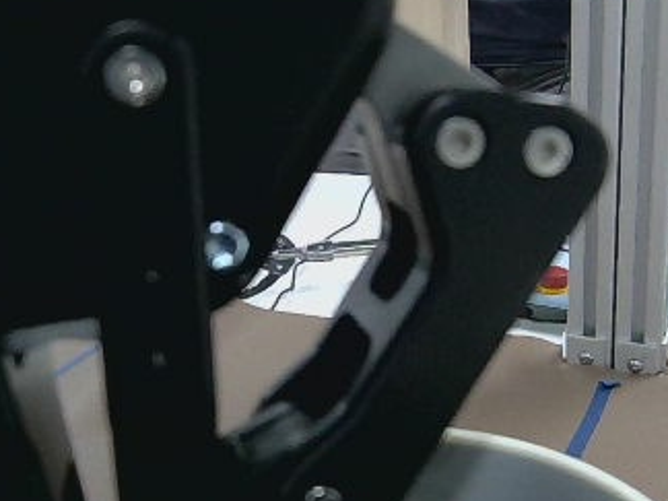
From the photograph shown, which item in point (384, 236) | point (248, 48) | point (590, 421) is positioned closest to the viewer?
point (248, 48)

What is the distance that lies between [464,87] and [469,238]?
0.017m

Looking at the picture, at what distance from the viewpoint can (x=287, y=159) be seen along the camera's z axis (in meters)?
0.103

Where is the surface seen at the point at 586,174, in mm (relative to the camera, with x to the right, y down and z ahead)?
(28, -9, 109)

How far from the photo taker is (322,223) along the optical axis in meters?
1.312

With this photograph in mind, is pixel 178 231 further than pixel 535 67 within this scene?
No

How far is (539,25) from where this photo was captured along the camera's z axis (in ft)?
5.157

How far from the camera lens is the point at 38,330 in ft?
0.334

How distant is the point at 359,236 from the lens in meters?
1.255

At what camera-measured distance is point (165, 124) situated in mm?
98

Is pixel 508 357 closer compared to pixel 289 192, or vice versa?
pixel 289 192

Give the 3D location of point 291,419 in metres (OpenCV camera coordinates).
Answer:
(-0.005, 0.022, 0.123)

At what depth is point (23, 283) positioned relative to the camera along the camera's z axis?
99mm

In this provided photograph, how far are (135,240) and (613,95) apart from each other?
0.534 m

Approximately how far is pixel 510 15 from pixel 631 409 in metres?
1.079

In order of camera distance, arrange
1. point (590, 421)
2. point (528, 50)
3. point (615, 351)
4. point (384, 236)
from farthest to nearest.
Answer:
point (528, 50), point (615, 351), point (590, 421), point (384, 236)

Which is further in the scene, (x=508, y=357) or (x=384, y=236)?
(x=508, y=357)

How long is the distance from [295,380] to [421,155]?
4.2cm

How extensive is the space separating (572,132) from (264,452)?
0.052 metres

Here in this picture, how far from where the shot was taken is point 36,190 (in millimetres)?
97

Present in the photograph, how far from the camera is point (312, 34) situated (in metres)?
0.100

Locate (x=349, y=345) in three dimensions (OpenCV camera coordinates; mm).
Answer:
(2, 12, 125)
